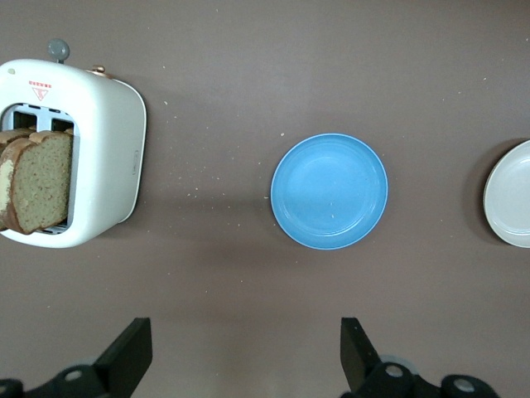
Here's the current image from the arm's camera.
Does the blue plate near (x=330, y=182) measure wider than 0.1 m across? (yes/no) Yes.
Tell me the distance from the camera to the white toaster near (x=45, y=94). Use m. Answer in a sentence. The picture puts the white toaster near (x=45, y=94) at a depth of 0.360 m.
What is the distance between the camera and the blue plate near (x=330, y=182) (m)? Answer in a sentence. Seen from the camera, the blue plate near (x=330, y=182) lies at a depth of 0.550 m.
